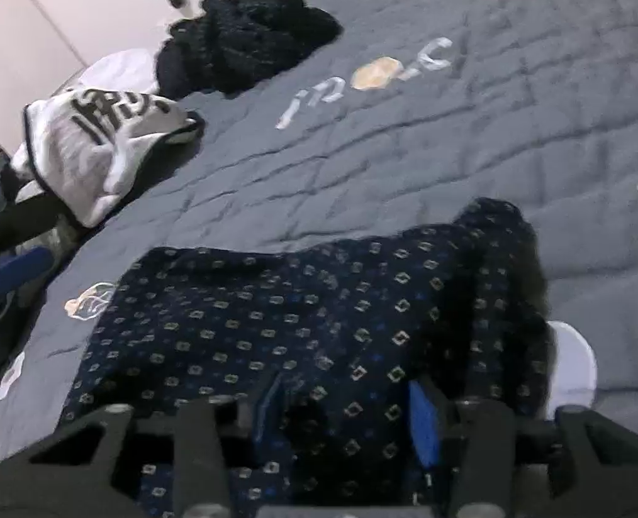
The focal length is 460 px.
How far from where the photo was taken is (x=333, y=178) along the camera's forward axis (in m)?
0.377

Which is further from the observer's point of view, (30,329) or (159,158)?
(159,158)

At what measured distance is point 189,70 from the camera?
78.2cm

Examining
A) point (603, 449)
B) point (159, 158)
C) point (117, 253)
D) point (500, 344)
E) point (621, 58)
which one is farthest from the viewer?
point (159, 158)

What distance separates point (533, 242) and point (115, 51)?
2.591 metres

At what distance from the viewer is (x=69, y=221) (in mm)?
595

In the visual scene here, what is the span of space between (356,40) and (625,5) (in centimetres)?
36.3

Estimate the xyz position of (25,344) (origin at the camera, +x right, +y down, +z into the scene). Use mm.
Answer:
(-374, 105, 503)

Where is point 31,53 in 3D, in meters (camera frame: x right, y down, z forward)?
(-1.558, -1.108, 1.992)

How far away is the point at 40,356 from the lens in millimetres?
454

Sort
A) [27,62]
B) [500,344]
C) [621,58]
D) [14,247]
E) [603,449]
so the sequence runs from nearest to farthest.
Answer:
[603,449] < [500,344] < [14,247] < [621,58] < [27,62]

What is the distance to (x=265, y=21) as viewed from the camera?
623 mm

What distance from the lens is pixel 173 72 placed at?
2.696 ft

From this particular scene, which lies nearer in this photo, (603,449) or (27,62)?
(603,449)

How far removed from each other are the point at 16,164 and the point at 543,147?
0.730 m

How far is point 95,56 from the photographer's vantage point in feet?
7.399

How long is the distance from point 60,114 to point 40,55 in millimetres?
2058

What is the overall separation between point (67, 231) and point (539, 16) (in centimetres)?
64.9

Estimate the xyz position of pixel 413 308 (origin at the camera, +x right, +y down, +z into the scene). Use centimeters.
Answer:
(3.1, 1.7, 15.3)

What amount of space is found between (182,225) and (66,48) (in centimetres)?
246.2

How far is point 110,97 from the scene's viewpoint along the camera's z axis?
1.934 feet

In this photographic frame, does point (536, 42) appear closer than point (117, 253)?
Yes

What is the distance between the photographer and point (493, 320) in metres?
0.158
